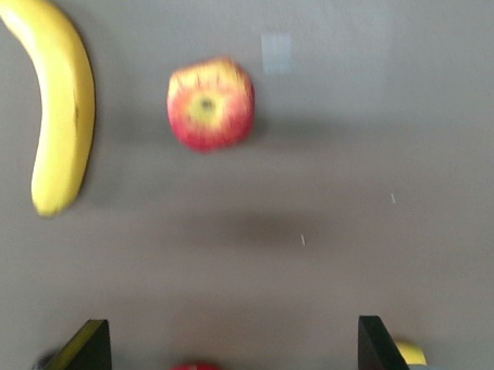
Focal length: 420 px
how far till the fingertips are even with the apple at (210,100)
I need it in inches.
5.8 in or so.
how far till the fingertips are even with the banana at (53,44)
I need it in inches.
6.7 in or so.
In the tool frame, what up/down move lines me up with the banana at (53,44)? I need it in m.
It's 0.143 m up.
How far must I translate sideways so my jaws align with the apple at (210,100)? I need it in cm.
2.8 cm left, more or less.
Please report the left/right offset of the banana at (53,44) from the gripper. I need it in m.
Roughly 0.151 m left.
